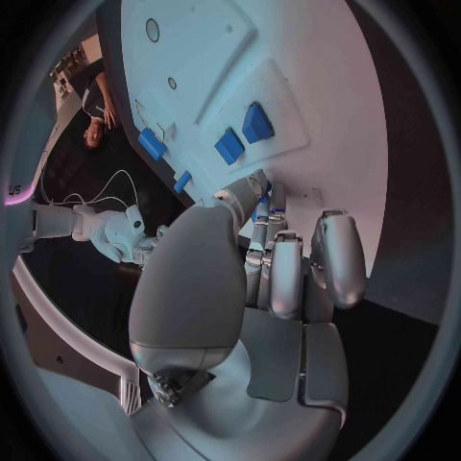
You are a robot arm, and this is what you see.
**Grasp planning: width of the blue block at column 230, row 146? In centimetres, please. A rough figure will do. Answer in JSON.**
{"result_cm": 2}

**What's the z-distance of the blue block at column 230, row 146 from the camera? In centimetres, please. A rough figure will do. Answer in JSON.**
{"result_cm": 10}

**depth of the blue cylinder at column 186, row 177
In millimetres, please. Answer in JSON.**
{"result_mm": 225}

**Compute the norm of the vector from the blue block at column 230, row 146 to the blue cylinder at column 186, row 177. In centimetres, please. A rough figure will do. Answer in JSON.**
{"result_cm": 15}

